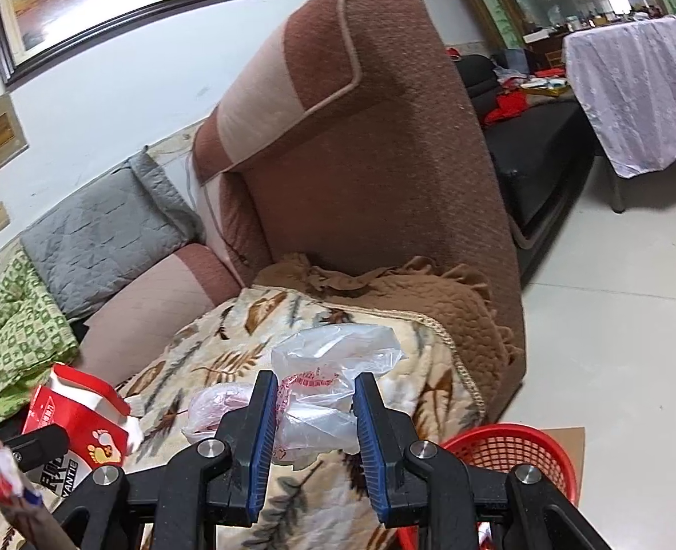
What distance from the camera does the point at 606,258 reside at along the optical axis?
38.85 inches

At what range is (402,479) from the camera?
0.232ft

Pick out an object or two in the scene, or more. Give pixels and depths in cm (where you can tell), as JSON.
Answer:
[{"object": "crumpled plastic bag", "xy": [324, 382], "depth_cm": 12.4}, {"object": "red mesh basket", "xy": [518, 458]}]

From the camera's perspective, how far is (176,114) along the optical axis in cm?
118.4

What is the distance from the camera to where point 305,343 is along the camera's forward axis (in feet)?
0.439

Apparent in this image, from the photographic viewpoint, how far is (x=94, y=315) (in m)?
0.889

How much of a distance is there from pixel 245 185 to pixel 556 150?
1164mm

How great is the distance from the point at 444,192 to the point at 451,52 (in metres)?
2.258

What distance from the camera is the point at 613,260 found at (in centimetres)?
95.5

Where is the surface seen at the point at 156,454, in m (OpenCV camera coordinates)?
(-0.286, 0.286, 0.454)

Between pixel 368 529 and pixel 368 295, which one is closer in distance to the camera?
pixel 368 529

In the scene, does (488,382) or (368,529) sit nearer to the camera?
(368,529)

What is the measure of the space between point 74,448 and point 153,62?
148.7cm

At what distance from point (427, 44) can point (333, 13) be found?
6.69 inches

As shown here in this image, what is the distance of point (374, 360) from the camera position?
0.134 meters

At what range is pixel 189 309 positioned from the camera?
966 millimetres

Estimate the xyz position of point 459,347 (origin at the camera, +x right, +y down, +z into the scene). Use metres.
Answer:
(0.176, 0.103, 0.478)

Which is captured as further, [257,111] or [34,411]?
[257,111]
